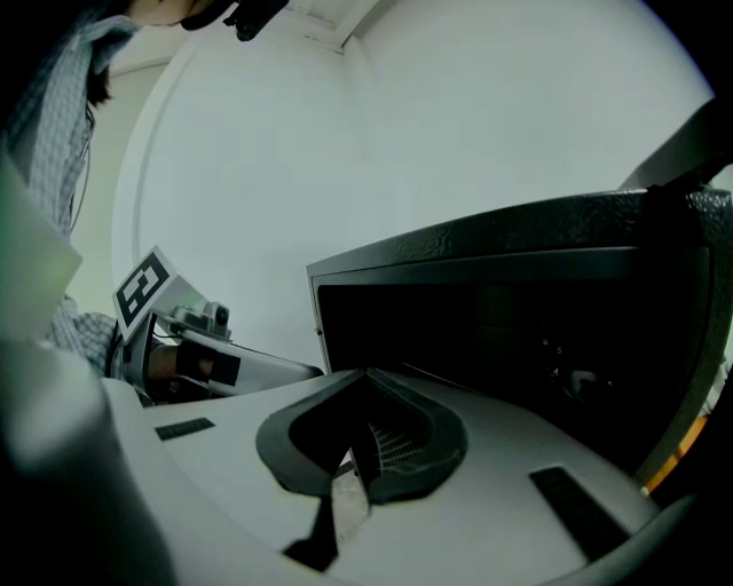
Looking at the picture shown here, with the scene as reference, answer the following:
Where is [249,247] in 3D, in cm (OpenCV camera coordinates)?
(-33.6, -11.7, 42.9)

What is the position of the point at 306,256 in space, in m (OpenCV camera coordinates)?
(-0.193, -0.101, 0.523)

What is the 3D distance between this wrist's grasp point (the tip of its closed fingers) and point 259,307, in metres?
0.463

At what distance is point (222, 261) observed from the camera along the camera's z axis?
392mm

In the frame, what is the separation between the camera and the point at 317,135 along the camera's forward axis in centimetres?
50.3

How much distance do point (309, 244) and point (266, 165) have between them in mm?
296

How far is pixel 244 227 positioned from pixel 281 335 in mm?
340

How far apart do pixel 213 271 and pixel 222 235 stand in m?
0.104

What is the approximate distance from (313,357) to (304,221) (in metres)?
0.449

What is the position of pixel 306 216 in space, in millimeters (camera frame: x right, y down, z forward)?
(-196, -231, 514)

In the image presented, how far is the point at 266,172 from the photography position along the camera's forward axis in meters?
0.431

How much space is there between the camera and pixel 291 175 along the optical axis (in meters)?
0.475

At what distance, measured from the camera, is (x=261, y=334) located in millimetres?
457

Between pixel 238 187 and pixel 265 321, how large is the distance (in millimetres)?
407

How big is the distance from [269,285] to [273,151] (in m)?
0.438

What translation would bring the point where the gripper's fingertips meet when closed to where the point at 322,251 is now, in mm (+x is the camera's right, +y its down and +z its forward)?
(-141, -176, 443)

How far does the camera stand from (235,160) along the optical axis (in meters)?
0.374

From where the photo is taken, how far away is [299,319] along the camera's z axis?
51.9 cm

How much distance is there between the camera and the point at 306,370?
117 mm

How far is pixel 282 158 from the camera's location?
45.2 centimetres
